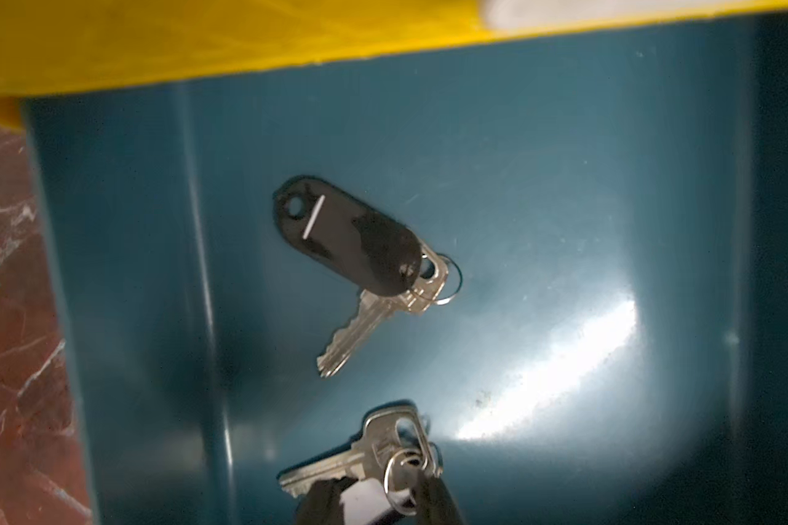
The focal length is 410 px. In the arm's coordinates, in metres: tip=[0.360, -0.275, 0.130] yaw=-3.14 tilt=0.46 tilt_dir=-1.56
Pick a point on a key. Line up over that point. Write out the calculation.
Key: pixel (378, 307)
Where the gripper would land: (378, 423)
Gap right in the image ≈ 0.000 m
Gap up in the image ≈ 0.037 m
Image right, in the arm's axes = (cos(yaw), sin(yaw)) = (cos(-3.14), sin(-3.14)) = (-1.000, -0.002)
Image up, in the arm's axes = (-sin(yaw), cos(yaw)) = (0.002, -1.000)
Move = gap right × image right + gap up × image up = 0.000 × (-1.000, -0.002) + 0.037 × (0.002, -1.000) = (0.000, -0.037) m
Goal = tip + move = (0.360, -0.275) + (0.000, -0.037) = (0.360, -0.312) m
Distance to move = √(0.000² + (-0.037)²) = 0.037 m
Already lined up (within 0.02 m)? 0.037 ≥ 0.02, so no
